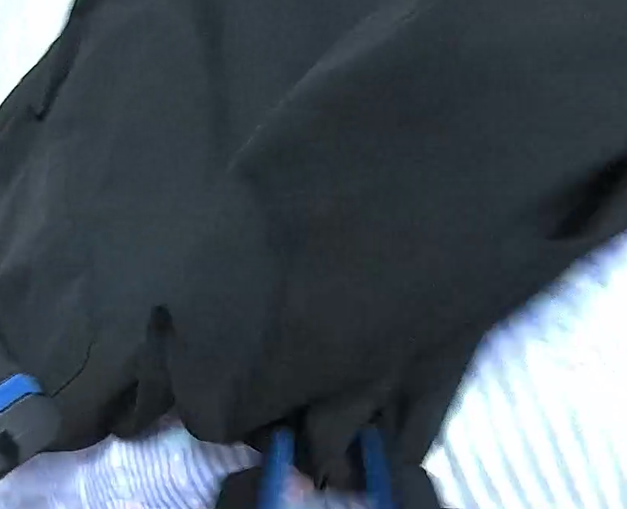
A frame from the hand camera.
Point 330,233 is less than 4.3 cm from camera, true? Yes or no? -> No.
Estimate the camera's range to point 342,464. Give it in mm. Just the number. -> 105
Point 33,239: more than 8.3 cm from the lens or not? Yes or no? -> Yes.
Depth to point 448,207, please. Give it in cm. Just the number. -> 8.6
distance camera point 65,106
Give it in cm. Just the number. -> 19.9
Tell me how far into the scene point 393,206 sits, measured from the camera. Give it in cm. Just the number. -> 8.9
